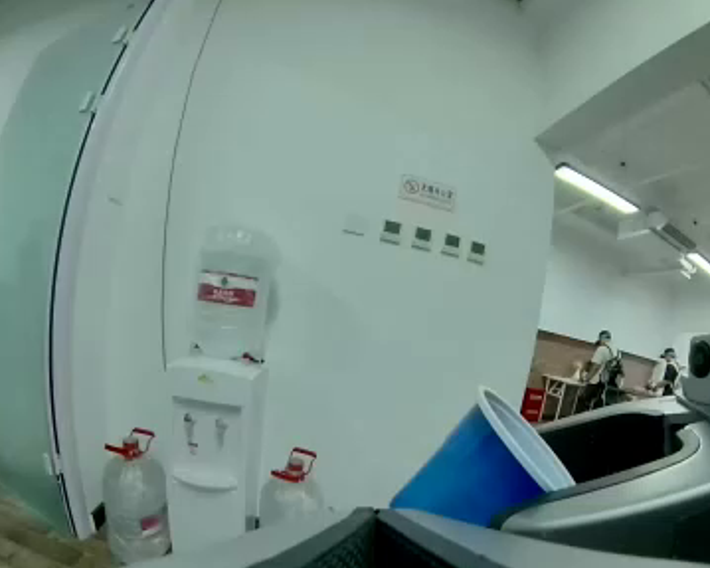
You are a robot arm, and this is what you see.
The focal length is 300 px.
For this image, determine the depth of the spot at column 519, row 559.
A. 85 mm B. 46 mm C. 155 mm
B
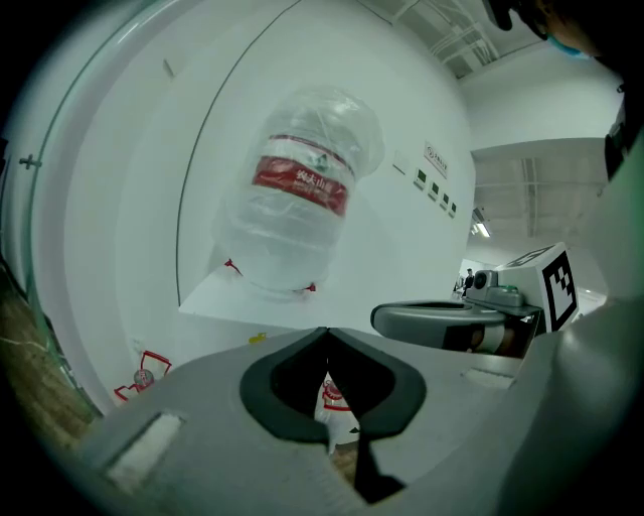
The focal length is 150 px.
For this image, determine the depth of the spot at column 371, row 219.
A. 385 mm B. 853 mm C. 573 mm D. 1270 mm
C
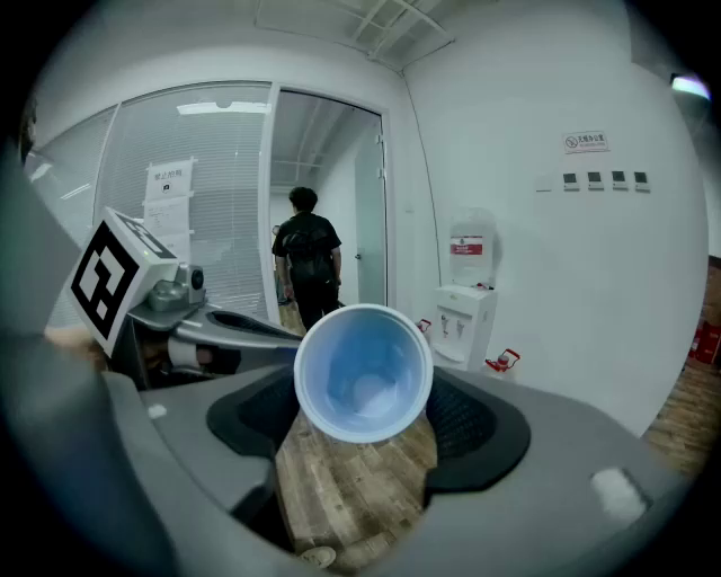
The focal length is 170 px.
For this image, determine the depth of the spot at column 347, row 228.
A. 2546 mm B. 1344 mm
A
